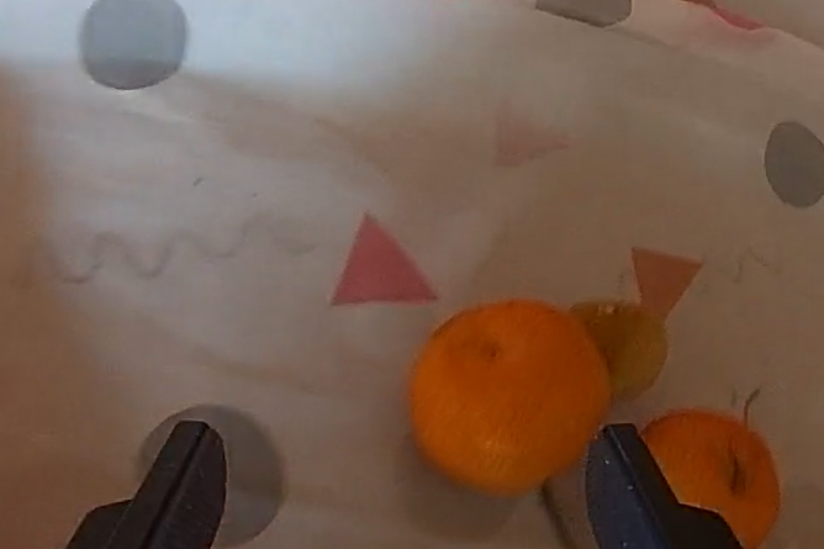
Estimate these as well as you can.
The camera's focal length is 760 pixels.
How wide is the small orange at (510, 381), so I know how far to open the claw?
roughly 4.1 centimetres
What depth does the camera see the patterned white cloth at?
21.2 centimetres.
